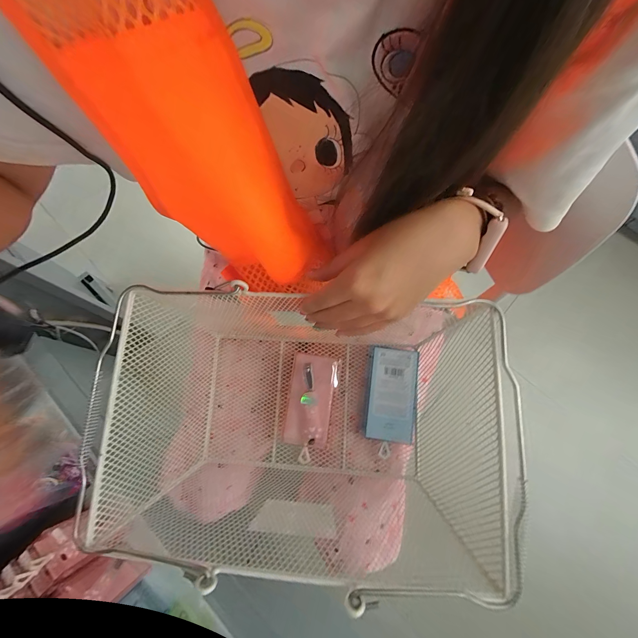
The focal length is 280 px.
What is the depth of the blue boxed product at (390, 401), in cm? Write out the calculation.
Opposite edges: (395, 348), (387, 444)
True size ≈ 13.1 cm
Apparent size = sqrt((395 - 387)^2 + (444 - 348)^2) = 96 px
Depth = focal length * true size / apparent size = 280 * 13.1 / 96 = 38.2 cm
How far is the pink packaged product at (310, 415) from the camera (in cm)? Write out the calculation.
Opposite edges: (318, 356), (301, 463)
True size ≈ 15.0 cm
Apparent size = sqrt((318 - 301)^2 + (463 - 356)^2) = 108 px
Depth = focal length * true size / apparent size = 280 * 15.0 / 108 = 38.9 cm
